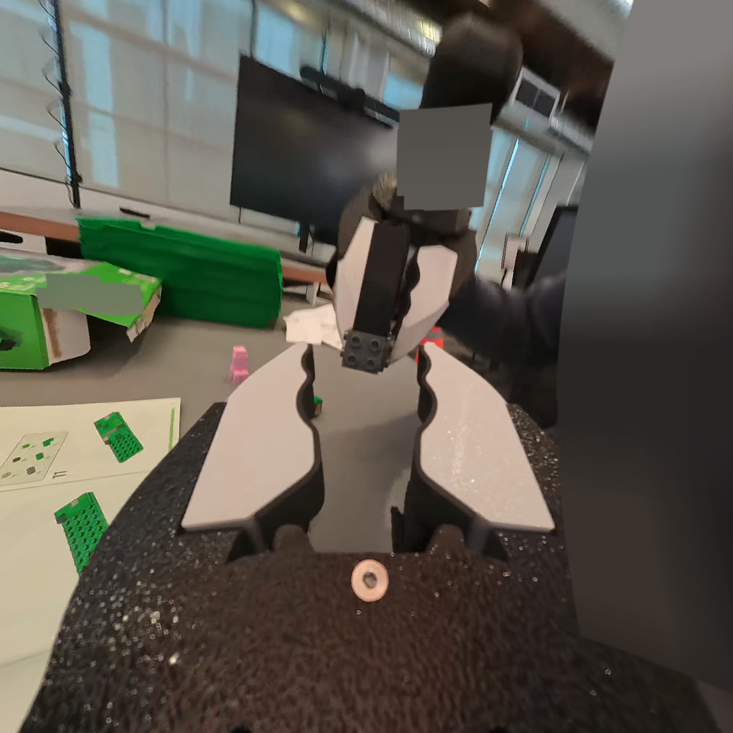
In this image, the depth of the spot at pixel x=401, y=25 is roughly 2836 millimetres.
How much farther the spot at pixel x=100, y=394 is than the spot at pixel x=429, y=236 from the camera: 82 millimetres.
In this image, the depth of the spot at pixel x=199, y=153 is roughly 3293 millimetres.
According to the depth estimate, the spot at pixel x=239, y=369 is 367 millimetres from the camera.
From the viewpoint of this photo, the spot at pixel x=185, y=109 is 3111 millimetres away.
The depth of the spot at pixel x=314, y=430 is 83 millimetres.
